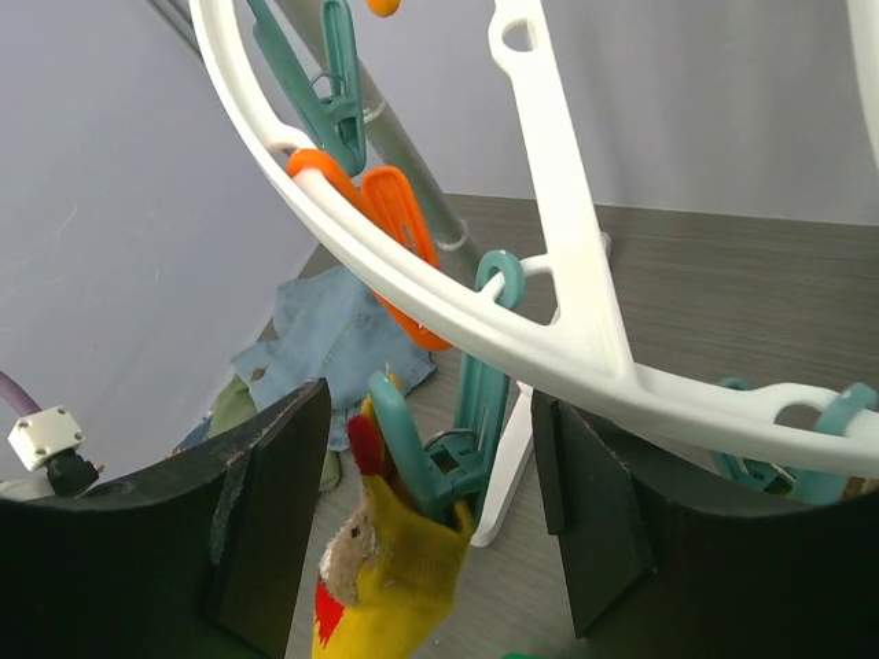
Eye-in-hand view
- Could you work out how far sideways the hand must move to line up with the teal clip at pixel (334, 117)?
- The TCP must translate sideways to align with the teal clip at pixel (334, 117), by 36 mm left.
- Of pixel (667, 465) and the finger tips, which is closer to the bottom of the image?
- Pixel (667, 465) is nearer the bottom of the image than the finger tips.
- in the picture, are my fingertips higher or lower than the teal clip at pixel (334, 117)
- The fingertips are lower in the picture.
